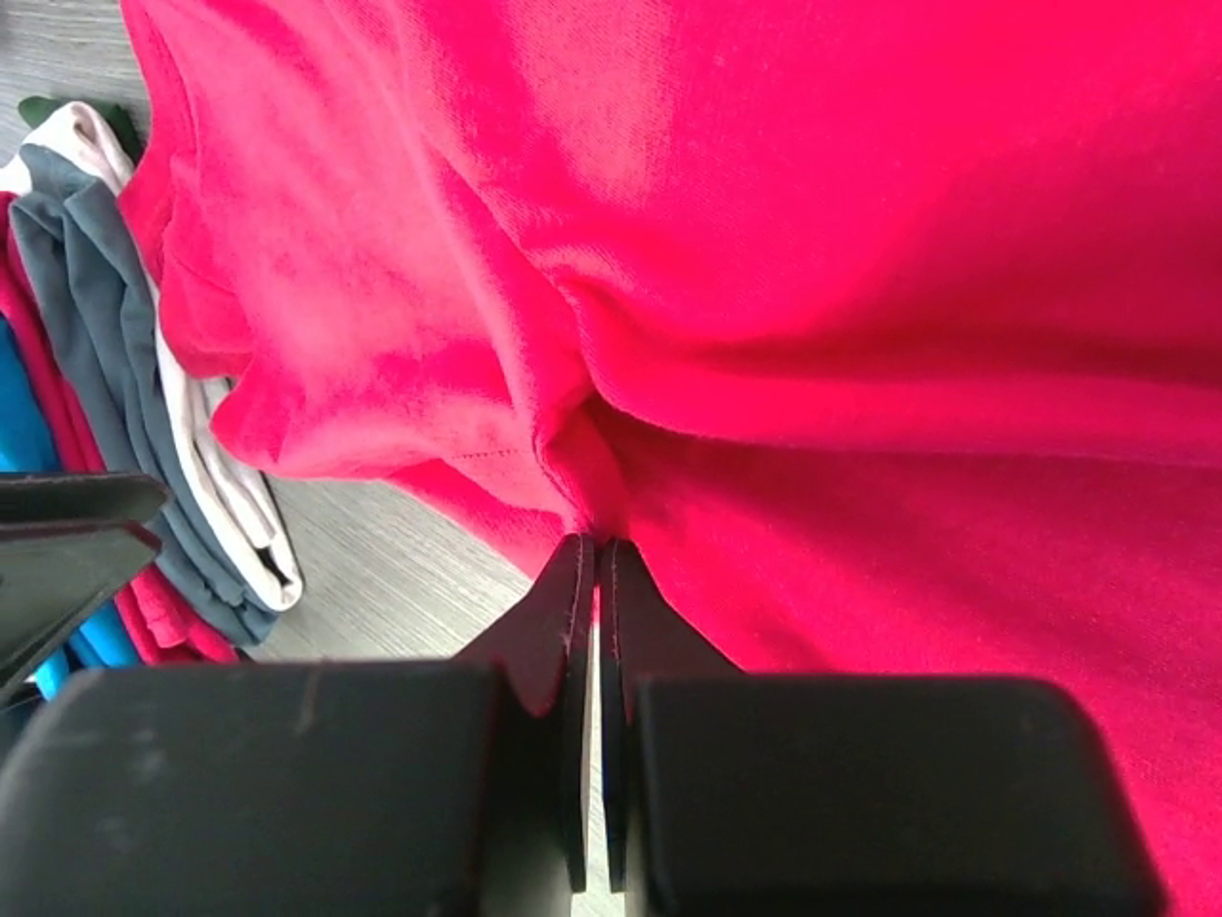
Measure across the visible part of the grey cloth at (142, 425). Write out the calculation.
Real size: about 21.3 cm
Edge pixels: (35, 145), (221, 631)
Size in the image = sqrt((221 - 35)^2 + (631 - 145)^2) = 520 px
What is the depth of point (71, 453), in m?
0.289
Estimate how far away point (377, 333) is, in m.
0.190
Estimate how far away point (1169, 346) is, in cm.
9.3
